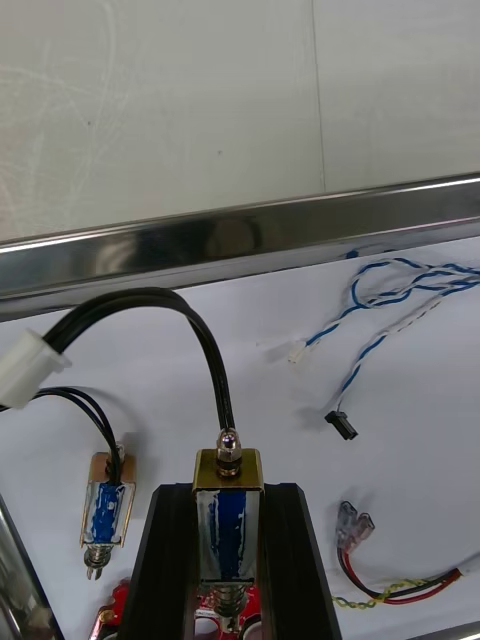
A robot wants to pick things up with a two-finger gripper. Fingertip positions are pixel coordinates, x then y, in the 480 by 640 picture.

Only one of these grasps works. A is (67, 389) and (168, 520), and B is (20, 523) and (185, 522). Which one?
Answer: B

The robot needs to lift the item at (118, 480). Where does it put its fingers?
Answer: [[52, 469], [166, 456]]

